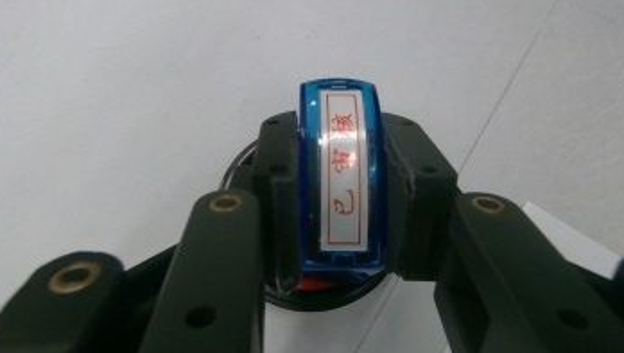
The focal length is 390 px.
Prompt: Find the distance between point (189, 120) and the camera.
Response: Estimated at 16.1 centimeters.

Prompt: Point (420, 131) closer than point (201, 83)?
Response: Yes.

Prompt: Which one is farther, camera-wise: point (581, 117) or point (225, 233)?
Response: That's point (581, 117).

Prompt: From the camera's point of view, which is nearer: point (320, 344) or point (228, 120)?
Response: Point (320, 344) is nearer.

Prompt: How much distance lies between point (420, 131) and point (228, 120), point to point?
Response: It's about 8.5 centimeters.

